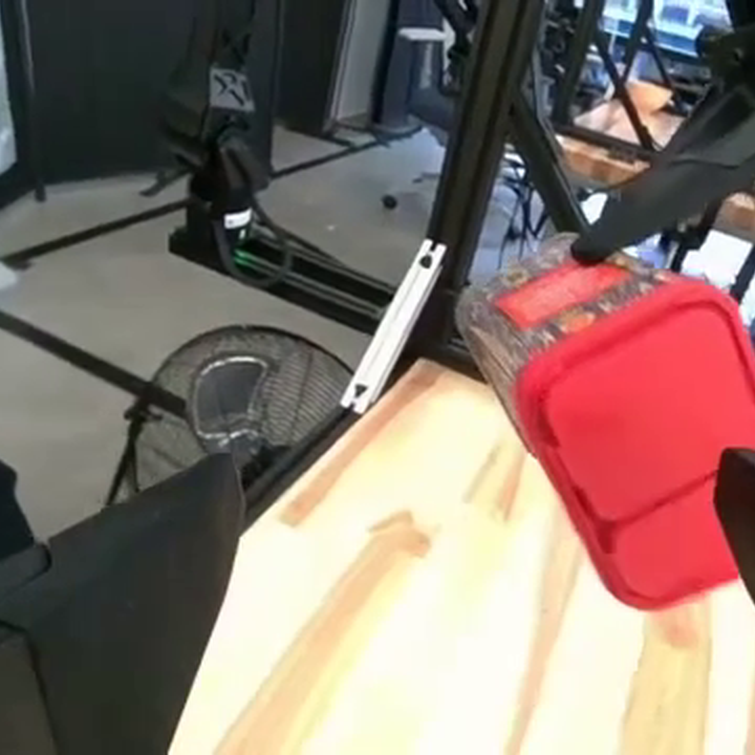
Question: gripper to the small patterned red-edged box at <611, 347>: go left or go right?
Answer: Right.

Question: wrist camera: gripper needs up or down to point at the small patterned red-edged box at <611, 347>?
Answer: Up.

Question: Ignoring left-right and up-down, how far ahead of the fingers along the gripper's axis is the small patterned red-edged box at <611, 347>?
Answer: 27 millimetres.

